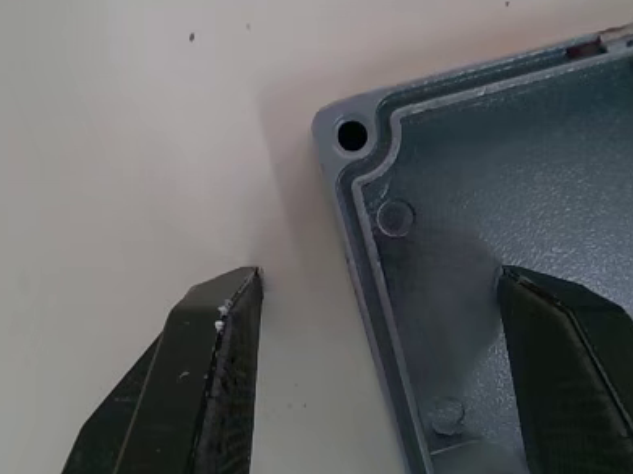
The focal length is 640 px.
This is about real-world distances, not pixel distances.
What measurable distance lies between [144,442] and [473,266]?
2.41 inches

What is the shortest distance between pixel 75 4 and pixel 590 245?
0.092 m

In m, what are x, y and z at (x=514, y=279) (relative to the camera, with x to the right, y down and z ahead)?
(0.027, 0.006, 0.087)

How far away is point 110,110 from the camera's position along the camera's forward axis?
104mm

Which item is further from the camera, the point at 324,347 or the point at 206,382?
the point at 324,347

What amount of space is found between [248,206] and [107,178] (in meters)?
0.024

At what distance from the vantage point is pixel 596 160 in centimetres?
10.2

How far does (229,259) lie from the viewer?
0.105 m

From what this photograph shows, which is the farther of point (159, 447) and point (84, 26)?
point (84, 26)

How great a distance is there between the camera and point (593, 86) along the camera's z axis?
0.334ft

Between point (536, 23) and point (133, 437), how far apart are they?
0.085 meters

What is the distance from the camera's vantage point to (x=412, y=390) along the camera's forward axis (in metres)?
0.096

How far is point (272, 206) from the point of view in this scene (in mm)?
104

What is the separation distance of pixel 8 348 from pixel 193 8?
0.209ft

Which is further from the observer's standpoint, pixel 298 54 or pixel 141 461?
pixel 298 54

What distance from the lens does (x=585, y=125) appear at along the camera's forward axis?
102 millimetres

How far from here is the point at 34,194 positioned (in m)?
0.104

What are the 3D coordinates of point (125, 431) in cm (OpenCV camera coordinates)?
(-1.9, 1.9, 6.4)

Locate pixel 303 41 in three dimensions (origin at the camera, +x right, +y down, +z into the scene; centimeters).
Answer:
(-0.2, -3.2, 10.3)

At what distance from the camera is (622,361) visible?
6.6 centimetres

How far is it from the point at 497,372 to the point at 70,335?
7.1 centimetres
